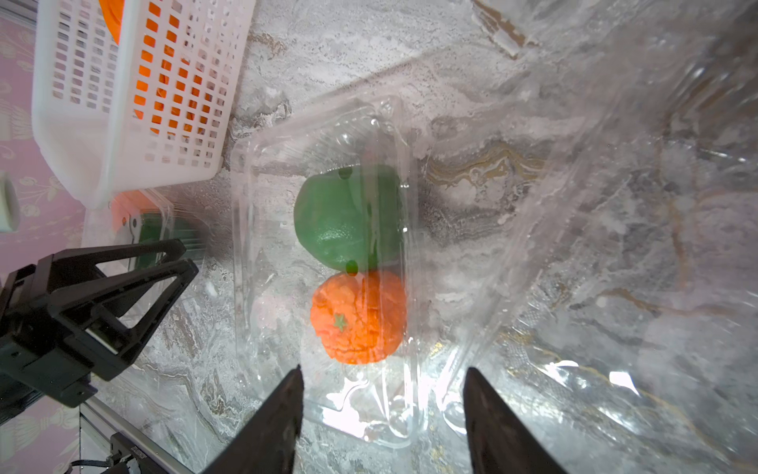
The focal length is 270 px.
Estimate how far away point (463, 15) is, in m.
0.18
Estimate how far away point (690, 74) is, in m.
0.12
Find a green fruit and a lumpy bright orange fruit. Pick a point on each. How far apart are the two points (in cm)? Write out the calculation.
Green fruit: pixel (348, 208), depth ≈ 15.5 cm
Lumpy bright orange fruit: pixel (359, 313), depth ≈ 15.7 cm
Gap in the image plane ≈ 5.8 cm
Depth gap = 15.7 - 15.5 = 0.2 cm
Total distance = sqrt(gap in the image plane^2 + depth gap^2) = sqrt(5.8^2 + 0.2^2) = 5.8 cm
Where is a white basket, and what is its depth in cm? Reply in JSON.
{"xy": [109, 152], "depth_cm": 19.7}
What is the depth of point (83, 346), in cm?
17.7
